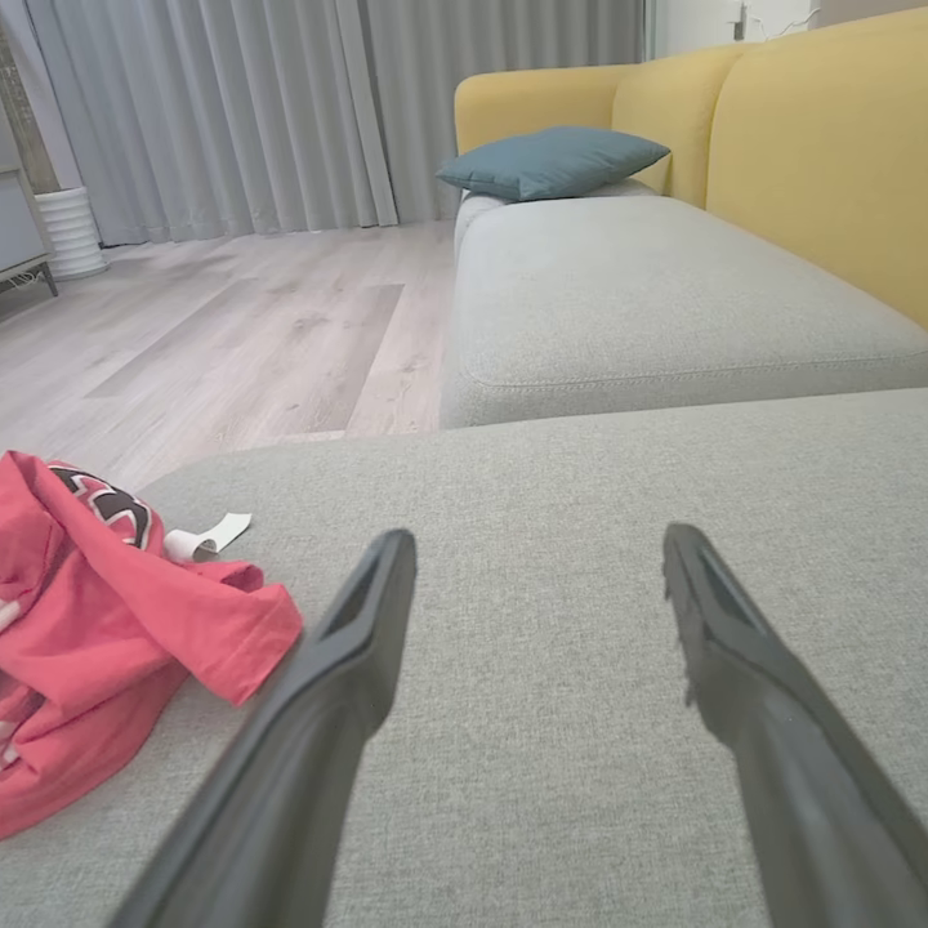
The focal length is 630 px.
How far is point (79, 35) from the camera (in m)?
2.996
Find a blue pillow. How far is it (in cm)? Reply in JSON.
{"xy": [548, 163], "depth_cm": 160.0}
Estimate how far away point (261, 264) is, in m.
2.827
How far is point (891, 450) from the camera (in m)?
0.395
